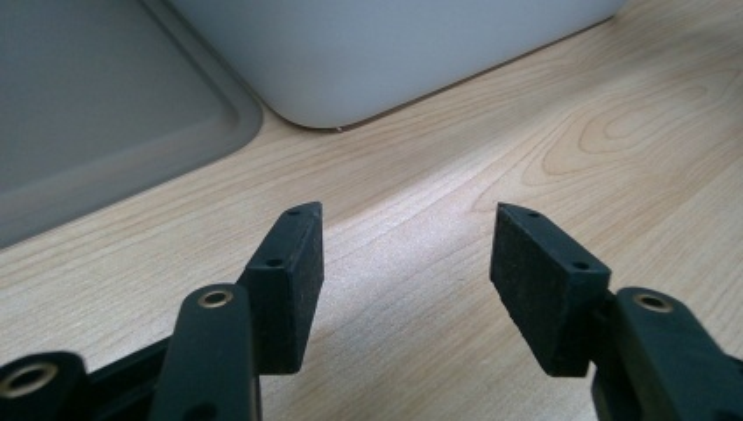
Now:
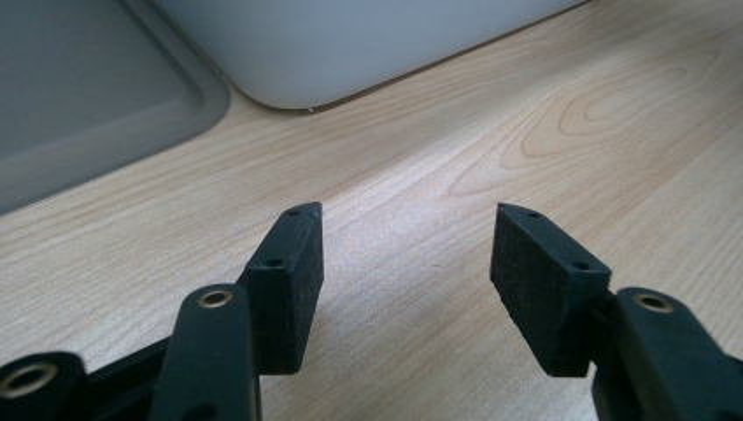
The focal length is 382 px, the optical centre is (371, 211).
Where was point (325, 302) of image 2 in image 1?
[355, 313]
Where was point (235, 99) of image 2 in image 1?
[267, 118]
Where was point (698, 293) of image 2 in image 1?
[722, 312]
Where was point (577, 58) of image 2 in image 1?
[596, 77]
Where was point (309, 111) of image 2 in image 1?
[337, 130]
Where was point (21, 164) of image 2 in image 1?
[75, 178]
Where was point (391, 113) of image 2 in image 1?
[416, 131]
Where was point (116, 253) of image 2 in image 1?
[161, 263]
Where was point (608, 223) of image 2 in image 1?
[630, 240]
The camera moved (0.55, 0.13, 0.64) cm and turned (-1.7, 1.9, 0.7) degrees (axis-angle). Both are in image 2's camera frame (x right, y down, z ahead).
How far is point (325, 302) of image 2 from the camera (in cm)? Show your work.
Same point in image 1: (355, 313)
Lens distortion: small
Without the rotation = (355, 313) rotated by (1.7, -1.9, -0.7) degrees = (344, 301)
Parallax in x = 344 - 325 = 19 px
Pixels from centre = 344 - 371 = -27 px
Depth = (focal length · move right - pixels from centre · move ahead) / parallax = (382 · 0.55 - (-27) · 0.64) / 19 = (210.1 - (-17.28)) / 19 = 227.38 / 19 = 12.0 cm
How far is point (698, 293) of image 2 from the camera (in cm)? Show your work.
Same point in image 1: (722, 312)
Lens distortion: small
Without the rotation = (722, 312) rotated by (1.7, -1.9, -0.7) degrees = (698, 293)
Parallax in x = 698 - 698 = 0 px, too small to triangulate
Depth ≈ 13.6 cm
